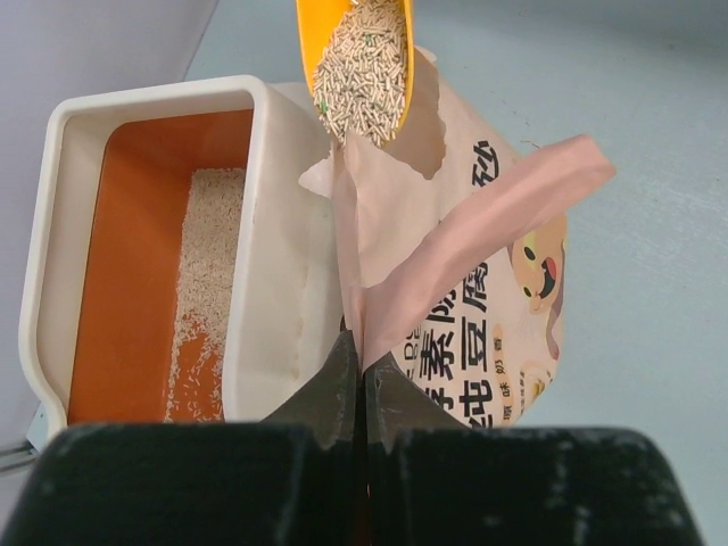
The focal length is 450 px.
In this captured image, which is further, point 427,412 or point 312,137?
point 312,137

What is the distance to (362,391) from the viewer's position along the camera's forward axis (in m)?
0.10

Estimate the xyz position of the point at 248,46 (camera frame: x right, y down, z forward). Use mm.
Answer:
(-141, -273, 522)

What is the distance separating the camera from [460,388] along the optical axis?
19.0 cm

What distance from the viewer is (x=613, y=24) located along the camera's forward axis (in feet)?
1.22

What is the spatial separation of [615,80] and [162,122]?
0.40 meters

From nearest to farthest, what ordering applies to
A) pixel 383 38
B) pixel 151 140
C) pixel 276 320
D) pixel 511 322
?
pixel 383 38 < pixel 511 322 < pixel 276 320 < pixel 151 140

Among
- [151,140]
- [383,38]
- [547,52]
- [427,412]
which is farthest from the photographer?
[151,140]

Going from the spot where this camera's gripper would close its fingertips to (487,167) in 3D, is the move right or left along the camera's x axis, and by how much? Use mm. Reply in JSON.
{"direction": "right", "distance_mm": 61}

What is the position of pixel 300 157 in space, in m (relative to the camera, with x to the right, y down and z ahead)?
(-0.049, -0.086, 0.321)

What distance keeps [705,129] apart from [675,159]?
1.18 inches

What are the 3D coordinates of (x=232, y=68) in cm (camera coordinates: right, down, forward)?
(-16.2, -24.9, 52.8)

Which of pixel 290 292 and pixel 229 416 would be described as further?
pixel 290 292

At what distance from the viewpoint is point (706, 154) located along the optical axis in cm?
33.7

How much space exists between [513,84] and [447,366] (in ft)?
1.03

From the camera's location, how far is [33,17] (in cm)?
42.0

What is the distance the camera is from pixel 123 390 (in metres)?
0.47

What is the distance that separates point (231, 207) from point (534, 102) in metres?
0.33

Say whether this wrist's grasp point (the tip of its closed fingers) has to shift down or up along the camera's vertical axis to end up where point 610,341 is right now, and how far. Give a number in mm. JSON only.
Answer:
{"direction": "down", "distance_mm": 34}

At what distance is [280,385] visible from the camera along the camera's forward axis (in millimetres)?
318

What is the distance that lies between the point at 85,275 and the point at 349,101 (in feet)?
1.19

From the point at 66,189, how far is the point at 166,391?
0.24 m

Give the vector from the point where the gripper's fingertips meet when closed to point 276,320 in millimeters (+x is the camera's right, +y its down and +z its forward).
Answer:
(-62, 13, 163)

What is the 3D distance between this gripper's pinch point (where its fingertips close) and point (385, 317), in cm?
4.1

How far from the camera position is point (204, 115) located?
383mm

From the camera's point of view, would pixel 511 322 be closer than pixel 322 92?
No

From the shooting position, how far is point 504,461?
1.28 inches
